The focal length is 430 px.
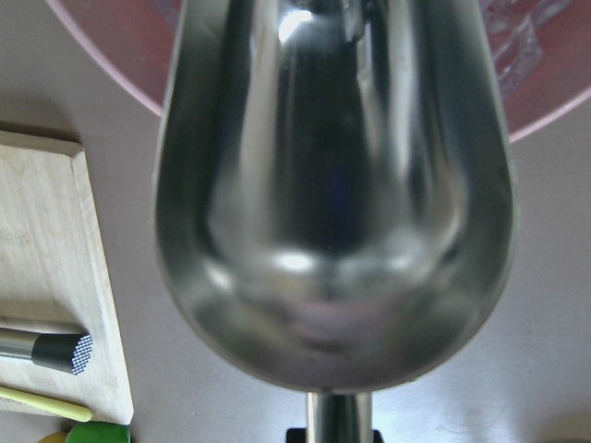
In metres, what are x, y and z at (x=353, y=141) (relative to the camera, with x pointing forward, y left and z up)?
(0.085, -0.011, 0.016)

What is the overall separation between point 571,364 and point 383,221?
38.4cm

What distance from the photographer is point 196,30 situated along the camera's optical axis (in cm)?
9.4

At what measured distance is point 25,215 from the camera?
27.8 cm

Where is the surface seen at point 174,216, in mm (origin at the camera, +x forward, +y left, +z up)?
(95, 27, 1)

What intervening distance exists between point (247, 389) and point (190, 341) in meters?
0.088

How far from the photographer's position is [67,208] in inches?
10.68

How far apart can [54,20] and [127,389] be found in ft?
1.122

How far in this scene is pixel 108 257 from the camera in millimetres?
319

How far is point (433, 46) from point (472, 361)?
0.354 m

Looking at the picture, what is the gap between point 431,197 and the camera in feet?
0.298

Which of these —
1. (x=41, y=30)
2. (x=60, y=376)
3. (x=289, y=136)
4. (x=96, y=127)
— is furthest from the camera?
(x=60, y=376)

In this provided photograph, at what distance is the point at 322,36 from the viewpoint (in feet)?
0.278

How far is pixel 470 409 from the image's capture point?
426 mm

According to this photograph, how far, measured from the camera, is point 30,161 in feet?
0.823

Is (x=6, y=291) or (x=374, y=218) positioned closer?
(x=374, y=218)

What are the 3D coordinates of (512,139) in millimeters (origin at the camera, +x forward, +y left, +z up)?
(142, -72, 27)

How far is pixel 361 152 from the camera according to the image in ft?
0.280

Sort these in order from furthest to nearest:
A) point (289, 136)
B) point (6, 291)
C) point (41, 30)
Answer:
point (6, 291)
point (41, 30)
point (289, 136)

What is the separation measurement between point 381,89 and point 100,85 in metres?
0.203

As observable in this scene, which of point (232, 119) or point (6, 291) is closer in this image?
point (232, 119)

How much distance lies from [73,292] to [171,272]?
0.266m

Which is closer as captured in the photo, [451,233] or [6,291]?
[451,233]
